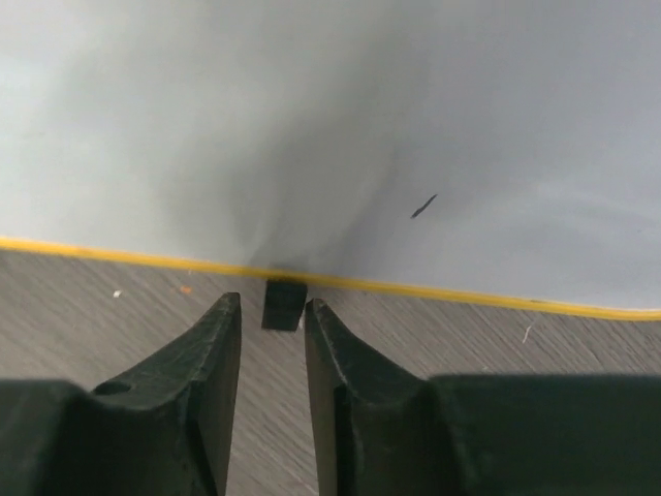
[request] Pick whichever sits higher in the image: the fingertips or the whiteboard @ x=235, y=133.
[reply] the whiteboard @ x=235, y=133
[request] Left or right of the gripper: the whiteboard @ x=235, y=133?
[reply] left
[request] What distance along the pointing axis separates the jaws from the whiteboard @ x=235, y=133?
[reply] 6 centimeters
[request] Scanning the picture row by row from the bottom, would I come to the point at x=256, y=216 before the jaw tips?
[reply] no
